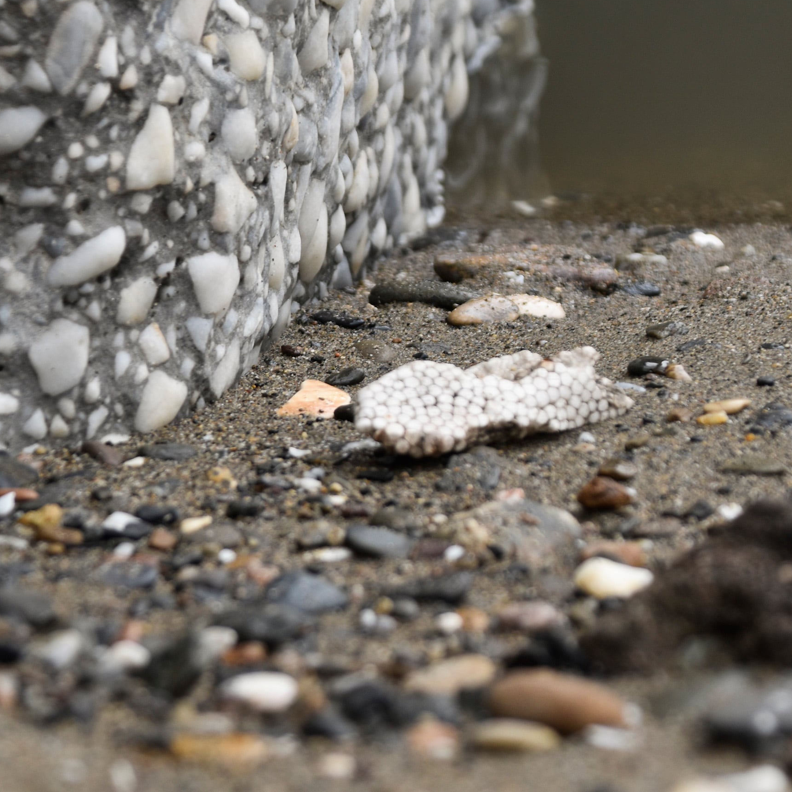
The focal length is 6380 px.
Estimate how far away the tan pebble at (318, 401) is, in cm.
166.1
